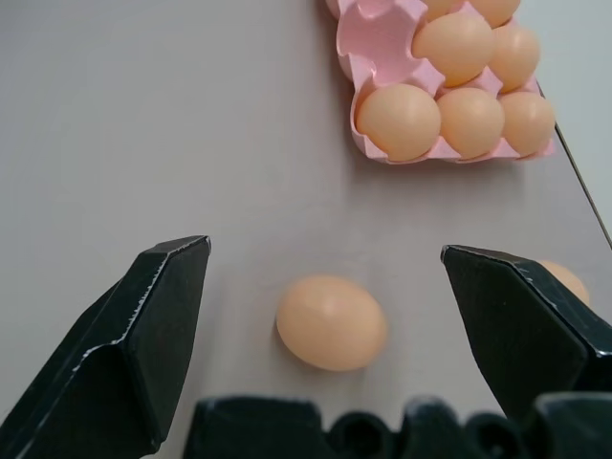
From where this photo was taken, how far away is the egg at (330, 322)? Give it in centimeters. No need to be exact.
14 cm from the camera.
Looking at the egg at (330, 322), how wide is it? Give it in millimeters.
42 mm or so.
